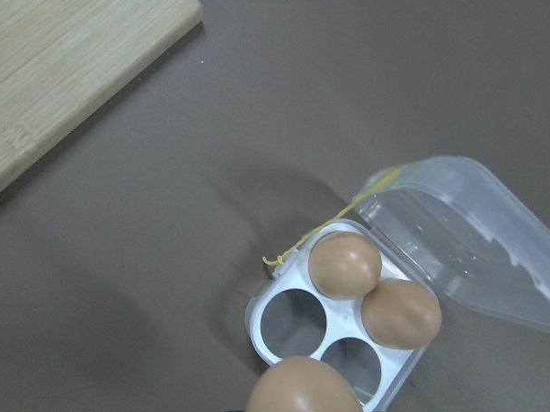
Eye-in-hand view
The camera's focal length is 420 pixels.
Q: I'd like the distance from the camera to point 271,232.
A: Roughly 11.4 inches.
Q: How far is point 190,48 located from point 271,232?
A: Roughly 5.6 inches.
Q: Is point 449,354 or is point 34,247 the farther one from the camera?
A: Point 449,354.
Q: the depth at point 175,405?
A: Roughly 10.3 inches.
Q: Point 491,338 is further than point 188,399 by how much?
A: Roughly 2.2 inches.
Q: Work out how far point 491,338 is from point 175,405.
A: Roughly 9.4 inches.
